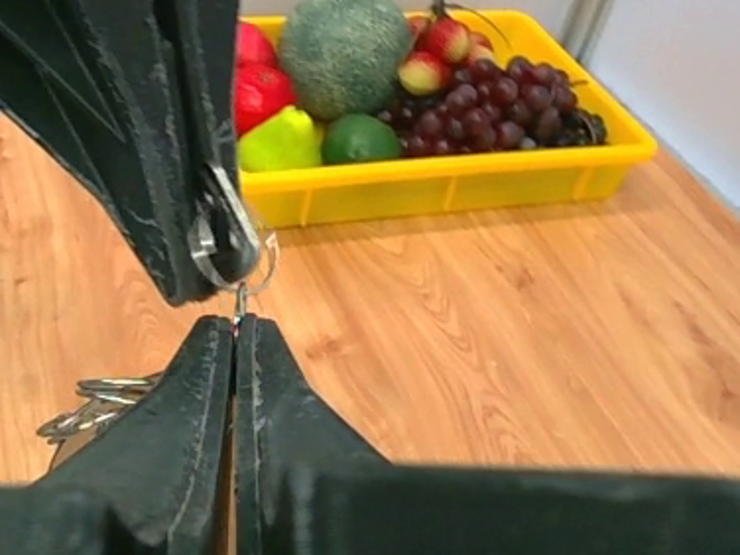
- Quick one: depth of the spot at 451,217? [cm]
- 72.6cm.
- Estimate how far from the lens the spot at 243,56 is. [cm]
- 72.3cm.
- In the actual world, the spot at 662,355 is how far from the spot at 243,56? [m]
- 0.410m.
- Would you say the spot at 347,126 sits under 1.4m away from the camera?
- Yes.
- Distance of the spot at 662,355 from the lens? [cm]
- 65.5cm.
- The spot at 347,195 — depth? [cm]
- 66.2cm.
